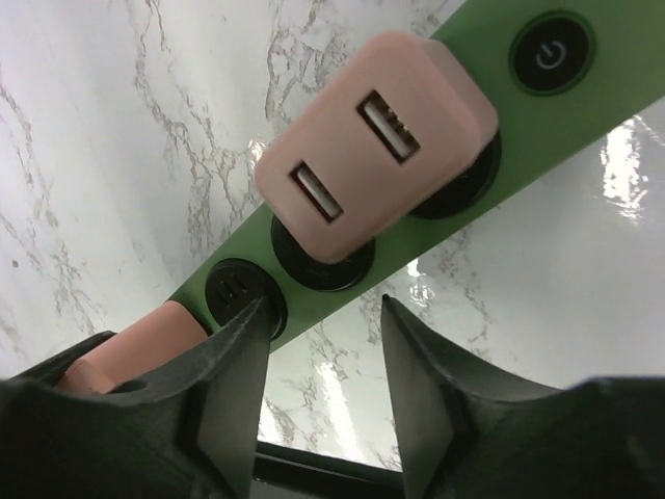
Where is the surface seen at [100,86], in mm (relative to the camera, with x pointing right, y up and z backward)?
(-119, 85, -209)

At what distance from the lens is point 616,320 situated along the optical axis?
13.6cm

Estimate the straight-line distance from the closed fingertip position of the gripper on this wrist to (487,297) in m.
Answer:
0.062

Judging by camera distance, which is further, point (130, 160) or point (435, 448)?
point (130, 160)

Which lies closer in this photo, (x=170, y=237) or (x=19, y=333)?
(x=170, y=237)

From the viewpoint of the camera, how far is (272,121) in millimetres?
168

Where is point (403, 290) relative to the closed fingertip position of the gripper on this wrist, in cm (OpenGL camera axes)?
(3.3, 0.4, -2.2)

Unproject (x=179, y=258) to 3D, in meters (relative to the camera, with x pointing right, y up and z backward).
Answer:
(-0.086, -0.005, -0.231)

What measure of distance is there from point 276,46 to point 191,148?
0.068m

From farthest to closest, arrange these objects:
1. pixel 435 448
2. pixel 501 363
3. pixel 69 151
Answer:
pixel 69 151 → pixel 501 363 → pixel 435 448

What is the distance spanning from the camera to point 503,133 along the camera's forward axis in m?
0.097

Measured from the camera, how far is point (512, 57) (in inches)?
3.54

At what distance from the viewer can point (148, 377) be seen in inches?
3.12

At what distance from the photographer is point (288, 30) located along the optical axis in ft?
0.495

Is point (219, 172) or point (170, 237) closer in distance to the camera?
point (219, 172)

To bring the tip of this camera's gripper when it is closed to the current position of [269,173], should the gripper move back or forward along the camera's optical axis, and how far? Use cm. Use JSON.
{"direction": "back", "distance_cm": 4.9}

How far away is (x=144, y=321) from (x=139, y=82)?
11.7 cm

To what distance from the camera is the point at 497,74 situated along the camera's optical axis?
3.63 inches

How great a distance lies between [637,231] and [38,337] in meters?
0.448

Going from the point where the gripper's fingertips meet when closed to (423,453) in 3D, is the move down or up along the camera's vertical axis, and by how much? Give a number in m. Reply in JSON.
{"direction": "down", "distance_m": 0.022}

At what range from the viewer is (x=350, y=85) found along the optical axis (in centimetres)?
8.5

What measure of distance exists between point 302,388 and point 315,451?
0.154 ft

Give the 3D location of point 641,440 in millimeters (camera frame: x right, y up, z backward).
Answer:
(24, -15, -31)

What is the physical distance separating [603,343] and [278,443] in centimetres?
19.3

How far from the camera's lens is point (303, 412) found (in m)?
0.233

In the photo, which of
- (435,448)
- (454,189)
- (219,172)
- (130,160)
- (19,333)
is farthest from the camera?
(19,333)

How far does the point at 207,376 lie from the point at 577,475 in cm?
6.2
